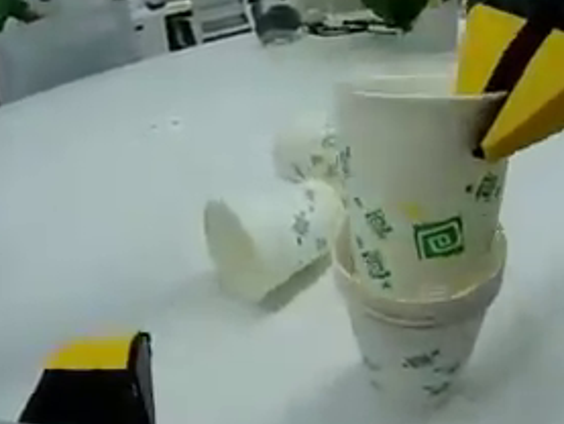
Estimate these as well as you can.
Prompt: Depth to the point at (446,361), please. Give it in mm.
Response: About 183 millimeters

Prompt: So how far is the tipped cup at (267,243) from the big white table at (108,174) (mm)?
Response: About 329 millimeters

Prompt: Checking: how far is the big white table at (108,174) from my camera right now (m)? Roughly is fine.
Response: About 0.52 meters

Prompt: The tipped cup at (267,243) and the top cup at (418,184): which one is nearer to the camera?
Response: The top cup

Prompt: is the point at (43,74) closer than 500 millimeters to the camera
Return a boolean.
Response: False

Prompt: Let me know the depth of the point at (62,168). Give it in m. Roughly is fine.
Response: About 0.55 meters

